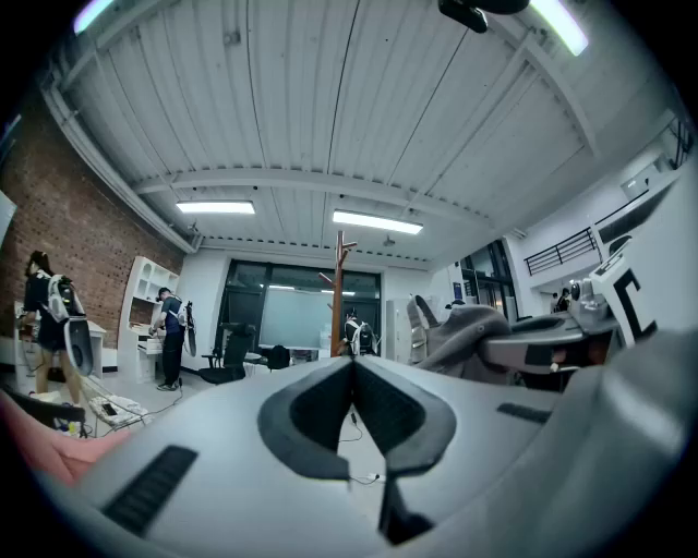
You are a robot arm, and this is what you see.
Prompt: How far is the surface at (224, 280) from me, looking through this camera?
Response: 289.7 cm

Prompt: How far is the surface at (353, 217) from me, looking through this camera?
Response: 181.0 cm

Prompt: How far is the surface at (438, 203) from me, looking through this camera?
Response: 182.9 cm

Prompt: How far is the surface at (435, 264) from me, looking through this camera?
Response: 353.5 cm

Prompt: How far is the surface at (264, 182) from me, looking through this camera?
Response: 149.6 cm

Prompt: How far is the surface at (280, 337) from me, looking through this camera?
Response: 300.6 cm

